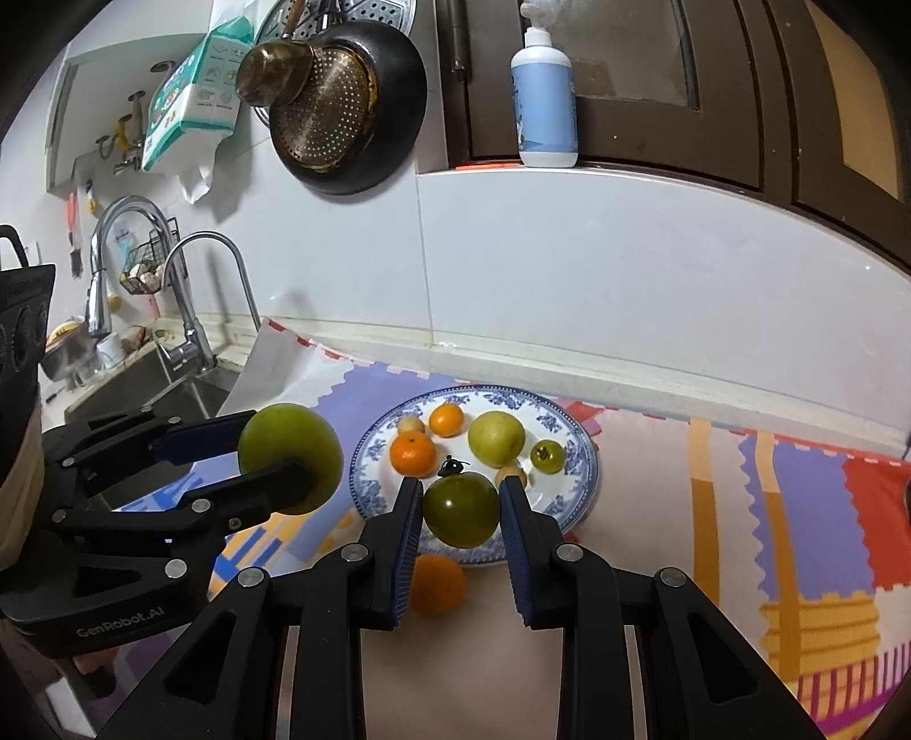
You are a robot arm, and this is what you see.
* **the soap bottle distance from lens:** 22.8 centimetres
* **the yellow-green fruit @ column 496, row 436 width:** 4.7 centimetres
* **foreground pick, the blue-and-white plate vs the small dark green tomato-like fruit @ column 462, row 510:** the small dark green tomato-like fruit
